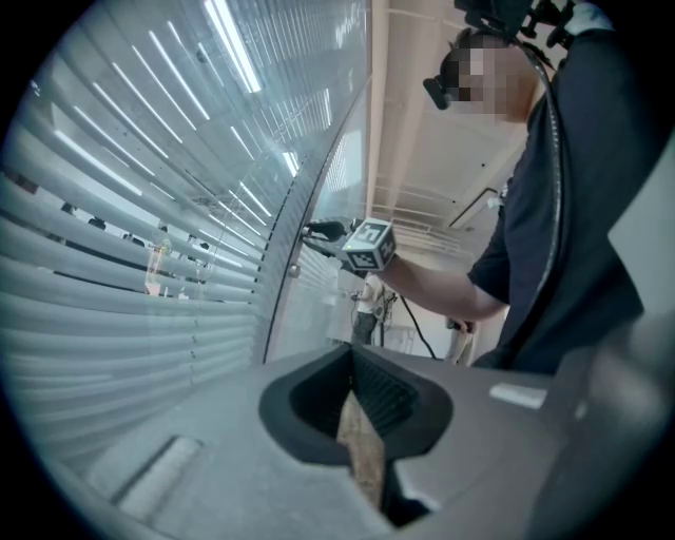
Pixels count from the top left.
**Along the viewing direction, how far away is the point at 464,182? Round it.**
2.3 meters

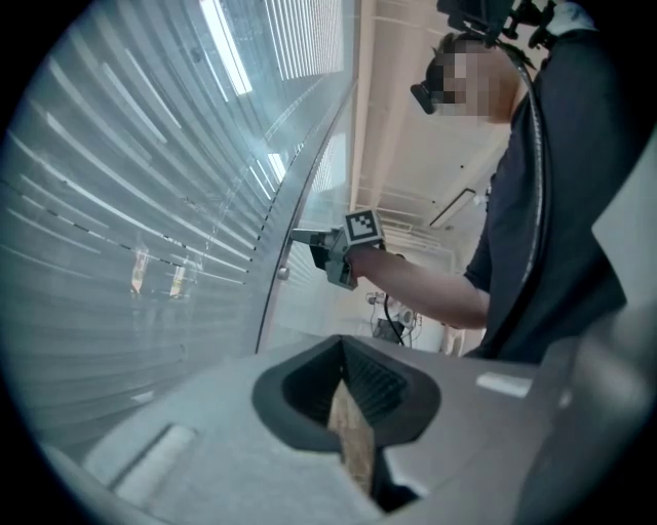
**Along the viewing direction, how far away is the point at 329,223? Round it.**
1.0 meters

